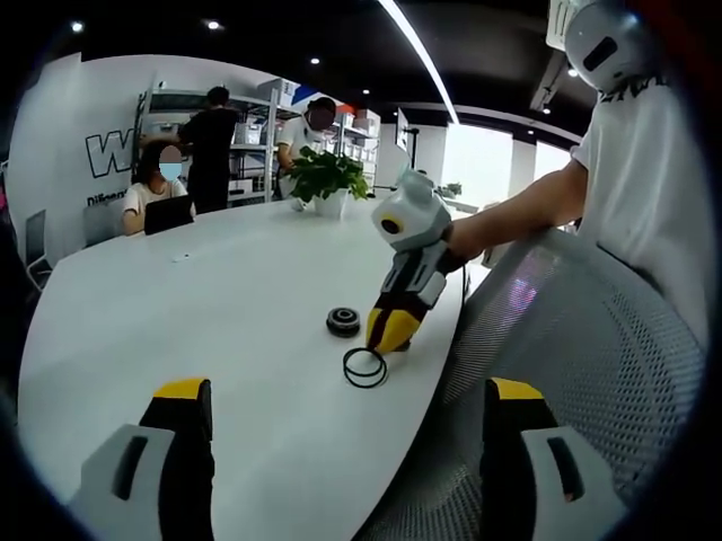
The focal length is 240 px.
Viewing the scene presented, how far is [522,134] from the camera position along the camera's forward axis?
3.892m

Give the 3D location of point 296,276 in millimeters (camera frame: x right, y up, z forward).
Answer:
(-112, -6, 433)

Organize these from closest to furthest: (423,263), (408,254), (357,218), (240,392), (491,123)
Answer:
(240,392) < (423,263) < (408,254) < (357,218) < (491,123)

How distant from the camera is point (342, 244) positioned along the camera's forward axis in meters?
0.648

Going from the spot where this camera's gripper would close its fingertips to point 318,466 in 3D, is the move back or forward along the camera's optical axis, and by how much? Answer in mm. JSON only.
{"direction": "forward", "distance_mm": 20}

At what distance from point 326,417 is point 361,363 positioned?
0.263 ft

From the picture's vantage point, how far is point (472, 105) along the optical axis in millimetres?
3553

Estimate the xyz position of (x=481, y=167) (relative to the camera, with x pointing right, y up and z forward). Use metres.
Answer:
(2.964, 2.524, 4.679)

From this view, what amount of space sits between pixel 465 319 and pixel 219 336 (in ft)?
1.201

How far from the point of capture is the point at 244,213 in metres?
0.991

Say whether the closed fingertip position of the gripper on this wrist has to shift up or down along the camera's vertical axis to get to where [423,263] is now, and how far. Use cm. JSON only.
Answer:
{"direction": "up", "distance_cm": 7.0}

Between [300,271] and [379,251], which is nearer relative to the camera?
[300,271]

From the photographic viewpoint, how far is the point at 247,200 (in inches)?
106.43

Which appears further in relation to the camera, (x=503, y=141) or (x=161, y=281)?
(x=503, y=141)

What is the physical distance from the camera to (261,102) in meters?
2.003

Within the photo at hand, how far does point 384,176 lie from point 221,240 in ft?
18.320

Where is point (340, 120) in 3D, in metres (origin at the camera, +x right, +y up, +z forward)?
(-0.271, 2.603, 3.422)

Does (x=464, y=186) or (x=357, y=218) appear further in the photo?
(x=464, y=186)

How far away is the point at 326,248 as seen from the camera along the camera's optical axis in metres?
0.605

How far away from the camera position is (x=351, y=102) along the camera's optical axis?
156.02 inches

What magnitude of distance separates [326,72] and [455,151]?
3.466 metres

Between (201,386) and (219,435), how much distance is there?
0.111 m

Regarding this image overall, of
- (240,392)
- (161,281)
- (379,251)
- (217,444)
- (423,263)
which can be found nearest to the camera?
(217,444)

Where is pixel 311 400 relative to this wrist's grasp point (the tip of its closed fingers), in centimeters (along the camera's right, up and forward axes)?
(-4.4, -5.9, 8.0)

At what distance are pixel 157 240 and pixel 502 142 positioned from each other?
6285 mm

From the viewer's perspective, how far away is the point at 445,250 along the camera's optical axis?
0.237 m

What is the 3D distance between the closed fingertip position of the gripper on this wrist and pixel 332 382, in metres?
0.119
